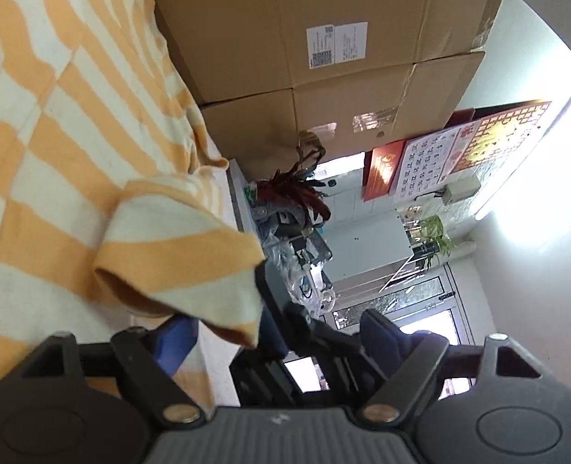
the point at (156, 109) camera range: 28 cm.
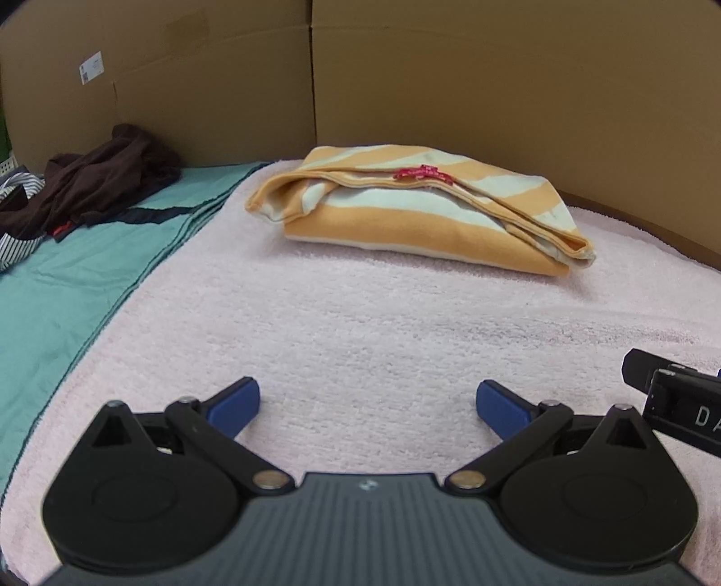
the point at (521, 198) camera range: 24 cm.
